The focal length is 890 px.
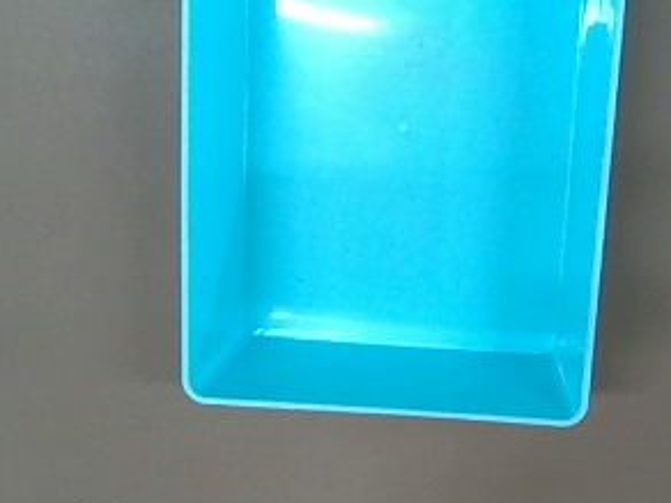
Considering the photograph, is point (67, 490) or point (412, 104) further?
point (67, 490)

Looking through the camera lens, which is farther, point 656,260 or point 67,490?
point 67,490

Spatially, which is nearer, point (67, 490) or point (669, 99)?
point (669, 99)

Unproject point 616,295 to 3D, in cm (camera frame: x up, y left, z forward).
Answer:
(-3.0, -19.4, 59.5)

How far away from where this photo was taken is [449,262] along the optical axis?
0.608 meters

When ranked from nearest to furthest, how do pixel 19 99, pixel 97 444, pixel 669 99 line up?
pixel 669 99
pixel 19 99
pixel 97 444

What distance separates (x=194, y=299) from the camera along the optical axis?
541 mm

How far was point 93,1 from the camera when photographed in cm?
60.3

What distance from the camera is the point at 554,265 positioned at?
0.598m

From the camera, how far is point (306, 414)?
2.117ft

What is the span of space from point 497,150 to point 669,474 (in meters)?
0.265

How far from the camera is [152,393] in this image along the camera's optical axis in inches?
25.92

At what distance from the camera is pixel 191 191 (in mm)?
523

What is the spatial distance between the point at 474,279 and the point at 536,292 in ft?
0.144

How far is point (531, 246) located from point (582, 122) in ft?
0.311

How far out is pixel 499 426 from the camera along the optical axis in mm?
627

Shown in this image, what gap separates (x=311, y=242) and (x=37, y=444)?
254 mm

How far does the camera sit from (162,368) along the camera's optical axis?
0.653m

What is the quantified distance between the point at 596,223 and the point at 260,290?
246mm

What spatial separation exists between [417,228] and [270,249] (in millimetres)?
102

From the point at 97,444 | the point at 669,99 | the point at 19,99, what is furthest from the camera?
the point at 97,444

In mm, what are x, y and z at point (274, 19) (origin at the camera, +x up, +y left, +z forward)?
(152, 39, 590)

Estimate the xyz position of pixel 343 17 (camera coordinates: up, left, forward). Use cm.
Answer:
(15.4, -0.6, 58.3)
